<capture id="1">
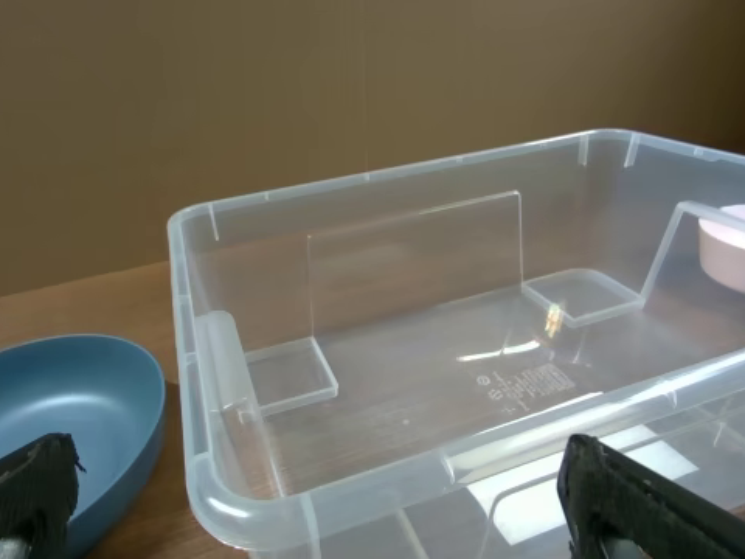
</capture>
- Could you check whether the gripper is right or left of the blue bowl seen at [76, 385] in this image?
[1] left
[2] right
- 2
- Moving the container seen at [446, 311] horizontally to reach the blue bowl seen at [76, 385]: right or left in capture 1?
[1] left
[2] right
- 1
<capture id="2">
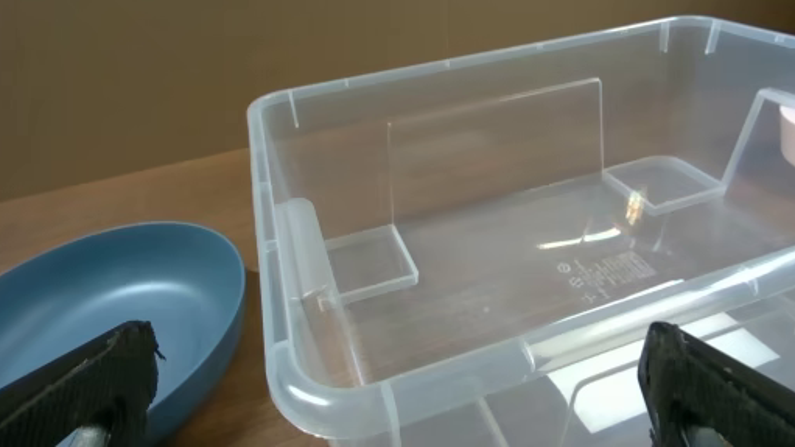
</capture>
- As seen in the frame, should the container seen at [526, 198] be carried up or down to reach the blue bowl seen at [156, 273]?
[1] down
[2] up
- 1
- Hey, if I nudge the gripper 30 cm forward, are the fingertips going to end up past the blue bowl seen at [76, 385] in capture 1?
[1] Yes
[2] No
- 1
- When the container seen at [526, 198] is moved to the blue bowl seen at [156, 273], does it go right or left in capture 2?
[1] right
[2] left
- 2
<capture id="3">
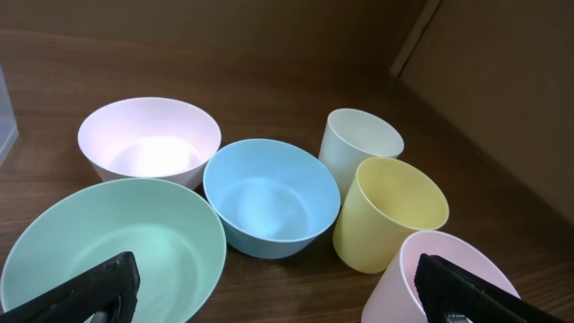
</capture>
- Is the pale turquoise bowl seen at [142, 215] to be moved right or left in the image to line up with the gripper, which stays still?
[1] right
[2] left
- 1
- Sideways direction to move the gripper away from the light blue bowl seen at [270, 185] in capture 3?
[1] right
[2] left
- 1
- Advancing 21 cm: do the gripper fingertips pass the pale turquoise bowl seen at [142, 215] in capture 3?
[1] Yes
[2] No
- 1
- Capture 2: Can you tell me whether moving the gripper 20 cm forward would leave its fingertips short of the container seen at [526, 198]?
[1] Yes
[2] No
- 1
